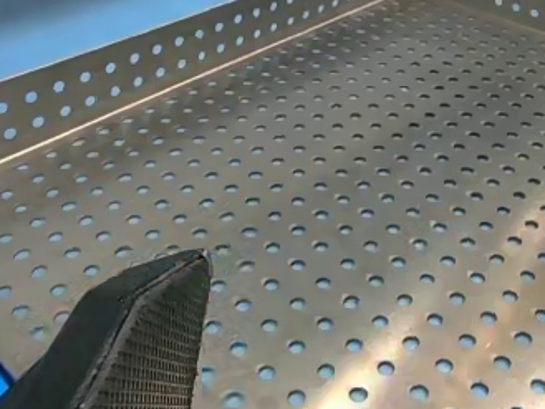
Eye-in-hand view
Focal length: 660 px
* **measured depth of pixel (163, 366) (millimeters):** 88
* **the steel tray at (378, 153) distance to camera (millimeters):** 331
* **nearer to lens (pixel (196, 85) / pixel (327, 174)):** pixel (327, 174)
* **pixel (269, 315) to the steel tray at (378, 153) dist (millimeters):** 118
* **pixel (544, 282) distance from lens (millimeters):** 254
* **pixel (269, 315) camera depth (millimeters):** 253
